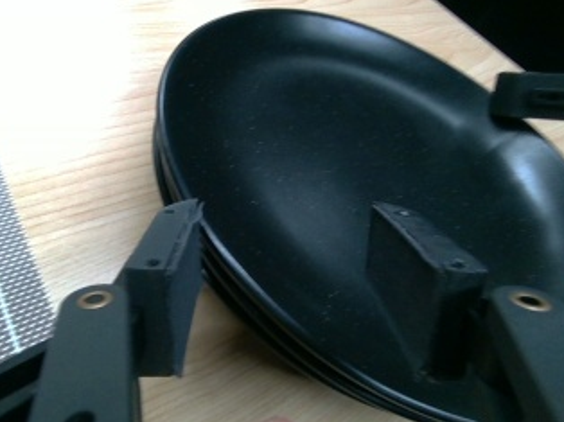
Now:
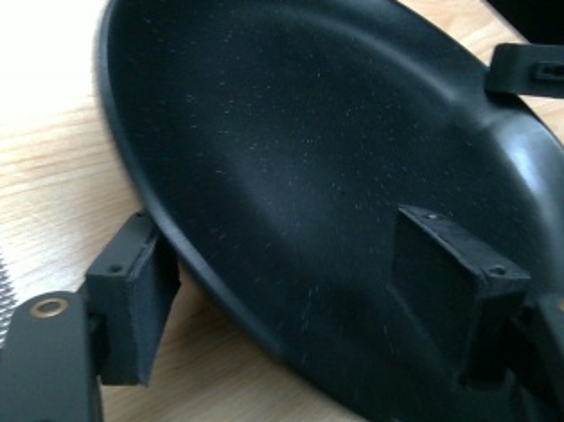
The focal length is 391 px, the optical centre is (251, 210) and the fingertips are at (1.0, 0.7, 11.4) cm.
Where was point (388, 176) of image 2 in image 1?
[399, 197]
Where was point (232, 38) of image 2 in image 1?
[259, 88]
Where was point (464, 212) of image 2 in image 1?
[470, 225]
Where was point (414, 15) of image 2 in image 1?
[421, 53]
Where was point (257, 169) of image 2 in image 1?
[284, 198]
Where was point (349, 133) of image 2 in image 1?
[363, 162]
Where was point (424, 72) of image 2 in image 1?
[431, 102]
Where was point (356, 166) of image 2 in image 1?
[369, 190]
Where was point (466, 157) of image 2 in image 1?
[473, 175]
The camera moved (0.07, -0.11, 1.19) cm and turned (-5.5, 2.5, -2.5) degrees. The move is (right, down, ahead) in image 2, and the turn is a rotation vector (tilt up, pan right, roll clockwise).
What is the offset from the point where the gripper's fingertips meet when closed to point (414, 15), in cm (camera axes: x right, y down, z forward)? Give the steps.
Match in image 1: (421, 53)
Lens distortion: small
Corrected for the turn = (421, 53) rotated by (5.5, -2.5, 2.5) degrees = (416, 19)
Parallax in y = 19 - 15 = 4 px, too small to triangulate
Estimated depth ≈ 20.5 cm
Right of the camera = (x - centre x) · depth / focal length = (414 - 251) · 20.5 / 391 = 8.5 cm
Down from the camera = (y - centre y) · depth / focal length = (15 - 210) · 20.5 / 391 = -10.2 cm
From the fingertips = (right, down, depth) - fingertips = (8.5, -10.2, 20.5) - (1.0, 0.7, 11.4) = (7.5, -10.9, 9.1) cm
Is that point where the fingertips would close? no
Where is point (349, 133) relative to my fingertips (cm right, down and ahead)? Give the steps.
Match in image 1: (363, 162)
Lens distortion: small
Corrected for the turn = (363, 162) rotated by (5.5, -2.5, 2.5) degrees = (349, 129)
Parallax in y = 129 - 133 = -4 px, too small to triangulate
Estimated depth ≈ 17.1 cm
Right of the camera = (x - centre x) · depth / focal length = (349 - 251) · 17.1 / 391 = 4.3 cm
Down from the camera = (y - centre y) · depth / focal length = (133 - 210) · 17.1 / 391 = -3.4 cm
From the fingertips = (right, down, depth) - fingertips = (4.3, -3.4, 17.1) - (1.0, 0.7, 11.4) = (3.3, -4.1, 5.7) cm
Is that point where the fingertips would close? no
